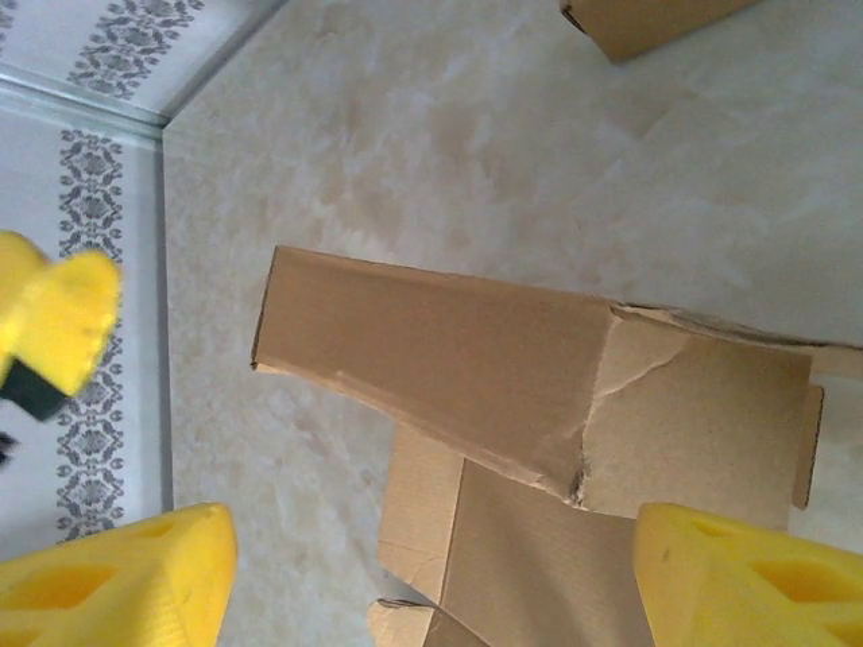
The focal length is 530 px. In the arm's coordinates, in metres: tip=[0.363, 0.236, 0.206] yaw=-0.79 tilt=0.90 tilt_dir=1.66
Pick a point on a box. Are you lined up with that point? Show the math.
Box: at (445, 351)
Spot straight below the gripper: (559, 489)
Gap right in the image ≈ -0.037 m
Gap up in the image ≈ 0.034 m
Image right, in the arm's axes = (cos(yaw), sin(yaw)) = (cos(-0.79), sin(-0.79)) = (0.704, -0.710)
Image up, in the arm's axes = (-sin(yaw), cos(yaw)) = (0.710, 0.704)
Move = gap right × image right + gap up × image up = -0.037 × (0.704, -0.710) + 0.034 × (0.710, 0.704) = (-0.002, 0.050) m
Target = tip + move = (0.363, 0.236) + (-0.002, 0.050) = (0.361, 0.286) m
Distance to move = √((-0.002)² + 0.050²) = 0.050 m
Lined up (within 0.02 m)? 0.050 ≥ 0.02, so no
